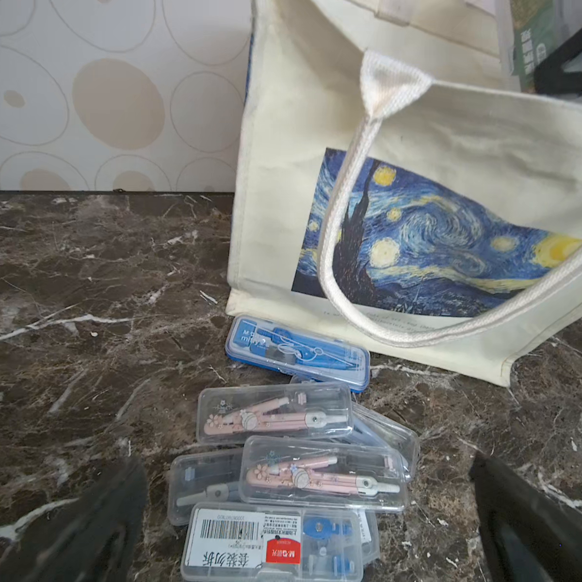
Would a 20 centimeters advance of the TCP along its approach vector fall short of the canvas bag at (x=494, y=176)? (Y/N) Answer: N
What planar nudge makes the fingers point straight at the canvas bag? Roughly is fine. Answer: 13 centimeters to the right; 5 centimeters up
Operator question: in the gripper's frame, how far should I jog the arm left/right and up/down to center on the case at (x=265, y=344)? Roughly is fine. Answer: 5 centimeters to the left; 12 centimeters down
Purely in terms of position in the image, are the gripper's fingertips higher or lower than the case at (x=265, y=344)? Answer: lower
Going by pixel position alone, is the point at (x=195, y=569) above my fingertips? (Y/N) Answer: N
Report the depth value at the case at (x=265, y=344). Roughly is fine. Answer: about 35 centimeters
